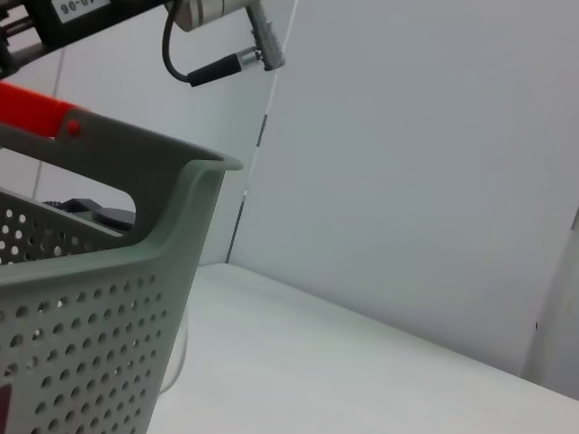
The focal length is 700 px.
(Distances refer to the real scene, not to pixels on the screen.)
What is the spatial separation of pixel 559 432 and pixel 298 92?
0.498 meters

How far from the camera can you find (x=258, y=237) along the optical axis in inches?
37.52

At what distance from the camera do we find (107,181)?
39.8 cm

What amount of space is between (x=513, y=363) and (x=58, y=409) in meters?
0.698

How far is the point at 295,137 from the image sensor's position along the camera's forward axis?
0.926 meters

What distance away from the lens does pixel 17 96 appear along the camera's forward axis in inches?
16.52

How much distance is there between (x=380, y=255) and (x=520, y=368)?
0.688ft

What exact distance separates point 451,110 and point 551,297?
0.810 feet

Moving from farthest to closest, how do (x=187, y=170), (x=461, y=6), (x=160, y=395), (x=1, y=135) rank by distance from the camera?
(x=461, y=6), (x=160, y=395), (x=1, y=135), (x=187, y=170)

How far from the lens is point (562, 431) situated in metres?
0.689

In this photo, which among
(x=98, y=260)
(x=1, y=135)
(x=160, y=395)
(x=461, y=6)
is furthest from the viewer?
(x=461, y=6)

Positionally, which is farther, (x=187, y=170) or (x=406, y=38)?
(x=406, y=38)

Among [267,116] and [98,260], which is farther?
[267,116]

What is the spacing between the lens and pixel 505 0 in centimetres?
83.1

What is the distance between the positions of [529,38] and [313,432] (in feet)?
1.742

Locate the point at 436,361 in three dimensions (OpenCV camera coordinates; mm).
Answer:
(163, 160, 793)

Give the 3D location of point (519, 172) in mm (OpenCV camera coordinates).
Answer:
(265, -51, 840)

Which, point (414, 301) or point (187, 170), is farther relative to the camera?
point (414, 301)

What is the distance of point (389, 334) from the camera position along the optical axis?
843 mm

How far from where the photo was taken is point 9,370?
0.229m

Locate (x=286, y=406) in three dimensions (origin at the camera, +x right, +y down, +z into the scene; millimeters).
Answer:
(-3, 151, 561)

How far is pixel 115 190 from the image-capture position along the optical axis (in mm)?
698

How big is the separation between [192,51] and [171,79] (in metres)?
0.042
